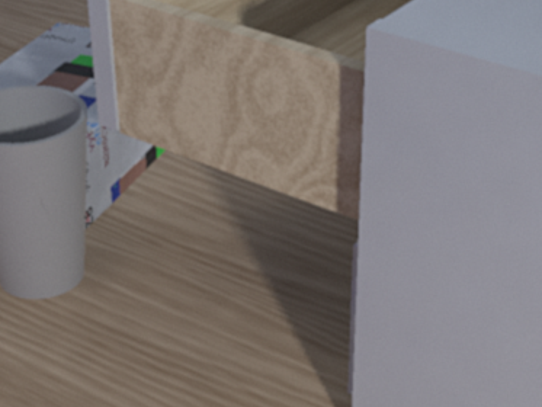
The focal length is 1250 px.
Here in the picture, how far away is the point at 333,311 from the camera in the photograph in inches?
26.72

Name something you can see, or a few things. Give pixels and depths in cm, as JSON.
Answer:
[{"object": "cup", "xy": [29, 183], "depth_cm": 64.3}]

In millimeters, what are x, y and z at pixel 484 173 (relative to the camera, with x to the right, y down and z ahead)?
(82, -11, 480)

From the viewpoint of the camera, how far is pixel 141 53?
588 mm

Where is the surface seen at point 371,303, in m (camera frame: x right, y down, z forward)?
(0.044, 0.044, 0.546)

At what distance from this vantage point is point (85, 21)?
1.014 meters

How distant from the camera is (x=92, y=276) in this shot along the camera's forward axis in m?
0.708

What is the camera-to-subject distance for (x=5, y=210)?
2.147ft

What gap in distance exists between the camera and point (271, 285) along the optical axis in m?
0.700

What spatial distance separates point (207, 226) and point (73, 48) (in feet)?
0.543

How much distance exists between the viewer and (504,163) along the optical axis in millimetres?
472

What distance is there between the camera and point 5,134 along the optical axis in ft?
2.267
